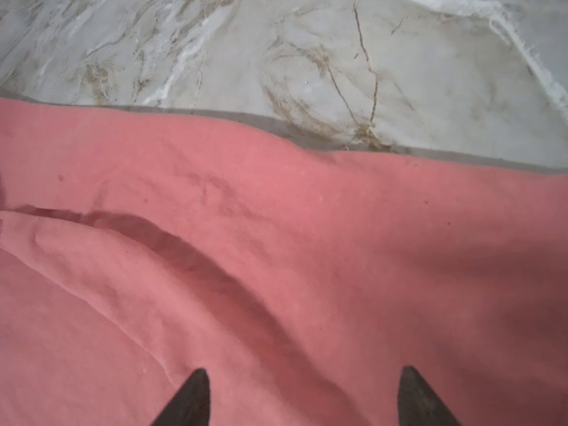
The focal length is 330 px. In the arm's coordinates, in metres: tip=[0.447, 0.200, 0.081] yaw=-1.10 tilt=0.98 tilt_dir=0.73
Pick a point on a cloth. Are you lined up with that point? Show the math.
Cloth: pixel (91, 252)
Going straight down, the gripper lands at: (350, 380)
Offset right in the picture ≈ -0.164 m
Offset up in the picture ≈ 0.070 m
Picture right, in the arm's axes = (cos(yaw), sin(yaw)) = (cos(-1.10), sin(-1.10)) = (0.454, -0.891)
Picture up, in the arm's axes = (-sin(yaw), cos(yaw)) = (0.891, 0.454)
Move = offset right × picture right + offset up × picture up = -0.164 × (0.454, -0.891) + 0.070 × (0.891, 0.454) = (-0.012, 0.178) m
Goal = tip + move = (0.447, 0.200) + (-0.012, 0.178) = (0.435, 0.378) m
Distance to move = √((-0.012)² + 0.178²) = 0.178 m
Lined up (within 0.02 m)? 0.178 ≥ 0.02, so no
